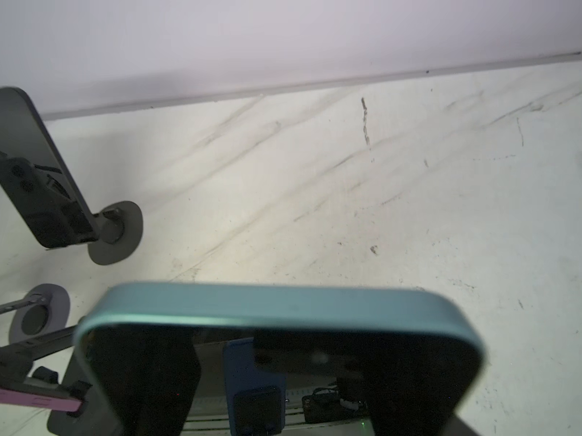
Compared to the surface at (123, 417), how much farther from the lens is the surface at (489, 188)? (in mm)
Something like 236 millimetres.
quick q: the surface at (33, 272) farther from cam than the surface at (526, 255)?
yes
How far would I have to move to get from the surface at (33, 272) to the surface at (526, 255) in a straight line? (in mm)
Roughly 597 millimetres in a straight line.
How far do you reckon the surface at (489, 188) is from the surface at (66, 417)? (in mm)
~519 millimetres
How far is the surface at (504, 178) from me, looking through this camera? (in mm)
Maybe 293 millimetres.
Next, the distance between the surface at (504, 178) and the surface at (123, 417). (in mm)
It comes to 374 millimetres.
